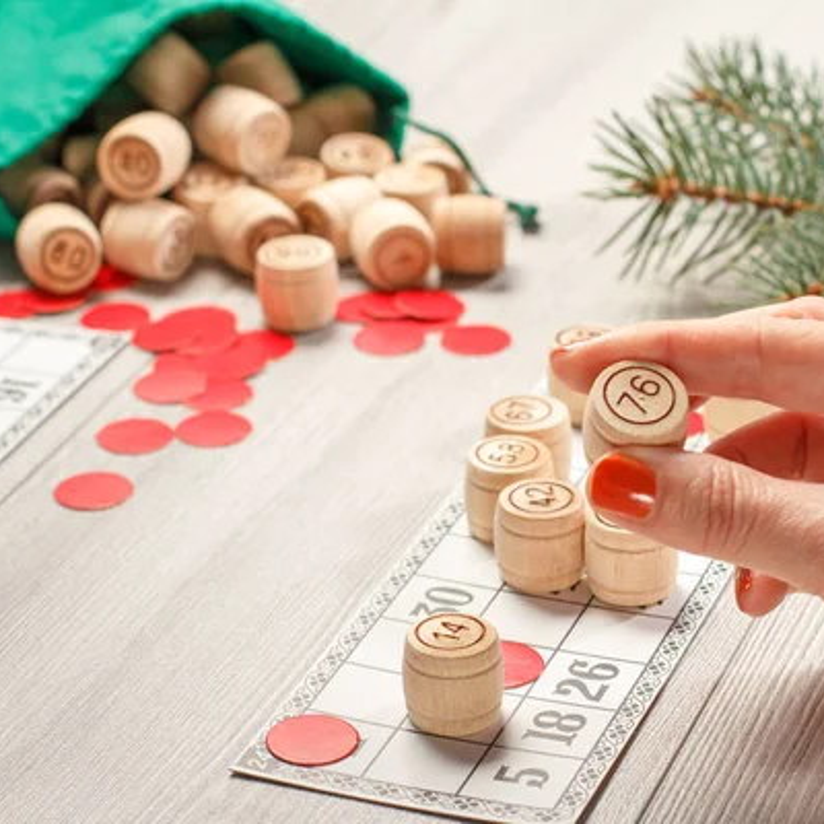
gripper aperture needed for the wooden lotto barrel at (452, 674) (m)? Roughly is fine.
0.02 meters
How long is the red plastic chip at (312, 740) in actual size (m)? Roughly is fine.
0.02 meters
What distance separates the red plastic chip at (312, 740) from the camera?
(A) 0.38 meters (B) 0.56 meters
B
